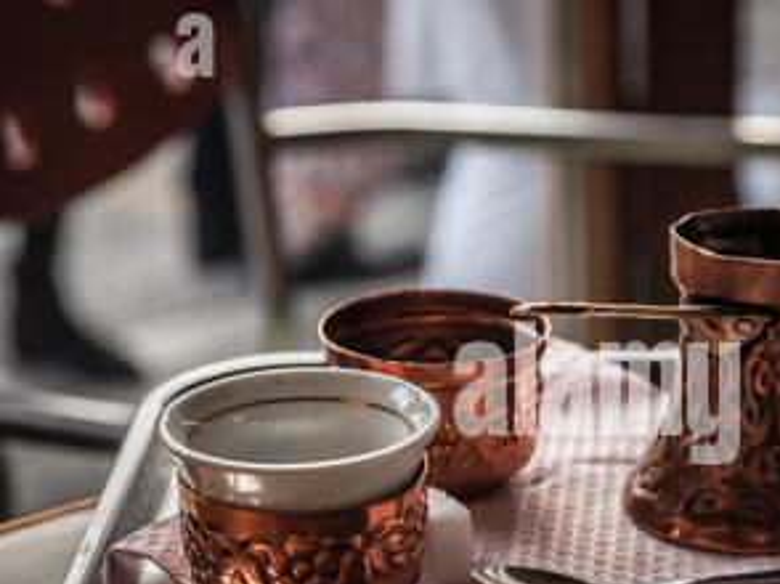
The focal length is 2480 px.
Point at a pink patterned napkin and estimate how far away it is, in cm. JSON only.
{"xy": [627, 558], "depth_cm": 64.6}
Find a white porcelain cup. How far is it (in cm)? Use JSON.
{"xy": [301, 439], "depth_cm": 62.0}
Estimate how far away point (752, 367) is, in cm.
63.7
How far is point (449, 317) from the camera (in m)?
0.687
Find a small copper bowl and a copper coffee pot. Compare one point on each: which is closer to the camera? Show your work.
Small copper bowl: at (303, 561), depth ≈ 57.9 cm
Copper coffee pot: at (773, 394), depth ≈ 64.1 cm
Comparison: 57.9 < 64.1
Answer: small copper bowl
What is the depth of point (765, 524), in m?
0.646
